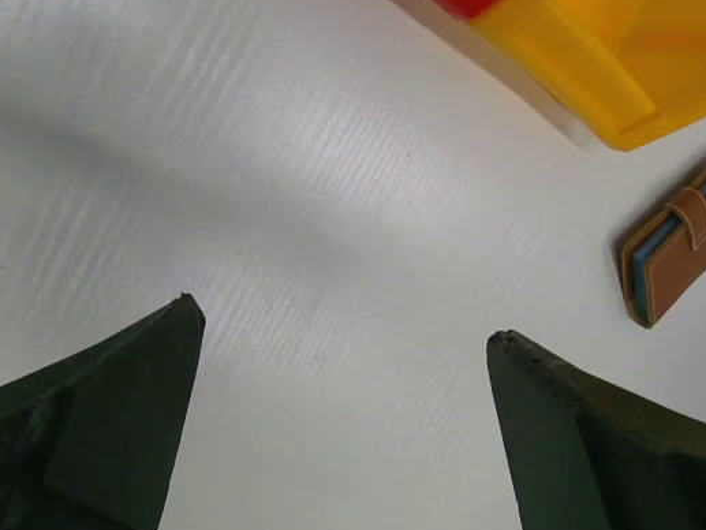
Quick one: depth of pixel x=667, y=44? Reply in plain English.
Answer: Seen from the camera, pixel x=667, y=44 lies at a depth of 0.256 metres.
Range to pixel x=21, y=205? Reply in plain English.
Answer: Pixel x=21, y=205 appears at a camera distance of 0.184 metres.
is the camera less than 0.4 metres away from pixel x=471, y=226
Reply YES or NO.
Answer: YES
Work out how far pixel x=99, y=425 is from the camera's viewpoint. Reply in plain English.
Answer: The camera's distance to pixel x=99, y=425 comes out to 0.095 metres.
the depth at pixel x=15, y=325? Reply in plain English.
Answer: From where the picture was taken, pixel x=15, y=325 is about 0.196 metres away.
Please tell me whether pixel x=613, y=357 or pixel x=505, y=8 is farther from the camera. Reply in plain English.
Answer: Of pixel x=613, y=357 and pixel x=505, y=8, the camera is farther from pixel x=613, y=357.
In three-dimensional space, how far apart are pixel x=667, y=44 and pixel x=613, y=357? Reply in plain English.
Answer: As the crow flies, pixel x=667, y=44 to pixel x=613, y=357 is 0.217 metres.
